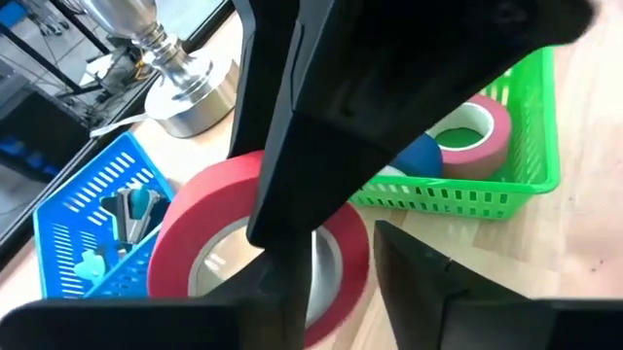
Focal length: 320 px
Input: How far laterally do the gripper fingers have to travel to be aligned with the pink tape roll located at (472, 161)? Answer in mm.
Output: Roughly 86mm to the right for the pink tape roll located at (472, 161).
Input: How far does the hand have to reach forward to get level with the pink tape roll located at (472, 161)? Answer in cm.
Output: The pink tape roll located at (472, 161): 8.7cm.
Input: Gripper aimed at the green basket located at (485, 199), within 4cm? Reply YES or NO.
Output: NO
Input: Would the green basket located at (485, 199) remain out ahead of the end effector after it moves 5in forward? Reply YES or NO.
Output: NO
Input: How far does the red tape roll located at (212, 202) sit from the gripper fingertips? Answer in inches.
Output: Around 1.9in, I'd say.
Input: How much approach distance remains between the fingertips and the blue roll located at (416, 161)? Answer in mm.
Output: 77mm or so.
